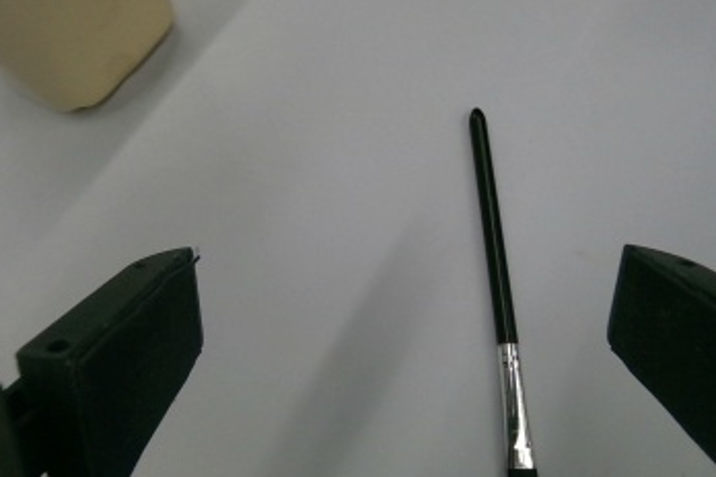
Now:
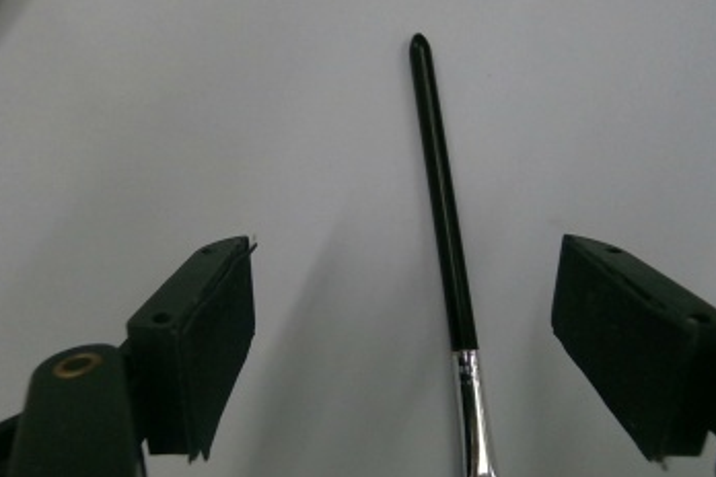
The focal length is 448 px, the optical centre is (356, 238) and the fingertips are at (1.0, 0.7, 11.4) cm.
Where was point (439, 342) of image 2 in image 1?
[485, 339]
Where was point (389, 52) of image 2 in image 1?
[453, 121]
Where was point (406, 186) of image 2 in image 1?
[463, 219]
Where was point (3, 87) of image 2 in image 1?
[160, 131]
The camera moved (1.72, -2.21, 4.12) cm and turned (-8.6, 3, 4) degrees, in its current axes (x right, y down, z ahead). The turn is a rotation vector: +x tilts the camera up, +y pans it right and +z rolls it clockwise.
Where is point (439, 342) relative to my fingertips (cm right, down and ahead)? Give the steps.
Same point in image 1: (485, 339)
Lens distortion: small
Corrected for the turn = (485, 339) rotated by (8.6, -3, -4) degrees = (462, 261)
Shift in y = 261 − 342 = -81 px
Pixels from centre = 261 − 238 = 23 px
Depth = (focal length × move down − pixels from centre × move ahead) ÷ shift = (448 × (-2.21) − 23 × 4.12) ÷ (-81) = (-990.08 − 94.76) ÷ (-81) = -1084.84 ÷ (-81) = 13.4 cm
Right of the camera = (x − centre x) × depth ÷ focal length = (439 − 356) × 13.4 ÷ 448 = 2.5 cm
Down from the camera = (y − centre y) × depth ÷ focal length = (342 − 238) × 13.4 ÷ 448 = 3.1 cm
From the fingertips = (right, down, depth) − fingertips = (2.5, 3.1, 13.4) − (1.0, 0.7, 11.4) = (1.5, 2.4, 2.0) cm
Between the fingers? no
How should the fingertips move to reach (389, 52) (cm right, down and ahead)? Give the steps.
Same point in image 1: (453, 121)
Lens distortion: small
Corrected for the turn = (453, 121) rotated by (8.6, -3, -4) degrees = (422, 41)
Shift in x = 422 − 389 = 33 px
Pixels from centre = 422 − 356 = 66 px
Depth = (focal length × move right − pixels from centre × move ahead) ÷ shift = (448 × 1.72 − 66 × 4.12) ÷ 33 = (770.56 − 271.92) ÷ 33 = 498.64 ÷ 33 = 15.1 cm
Right of the camera = (x − centre x) × depth ÷ focal length = (389 − 356) × 15.1 ÷ 448 = 1.1 cm
Down from the camera = (y − centre y) × depth ÷ focal length = (52 − 238) × 15.1 ÷ 448 = -6.3 cm
From the fingertips = (right, down, depth) − fingertips = (1.1, -6.3, 15.1) − (1.0, 0.7, 11.4) = (0.1, -7.0, 3.7) cm
Between the fingers? no
